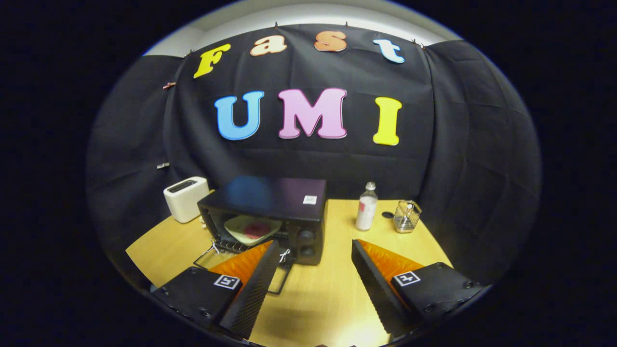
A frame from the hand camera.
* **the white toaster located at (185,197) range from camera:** 482mm
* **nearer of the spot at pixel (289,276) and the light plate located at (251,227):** the spot at pixel (289,276)
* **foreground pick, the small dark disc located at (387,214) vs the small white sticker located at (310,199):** the small white sticker
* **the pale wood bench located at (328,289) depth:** 289mm
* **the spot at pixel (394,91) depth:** 674mm
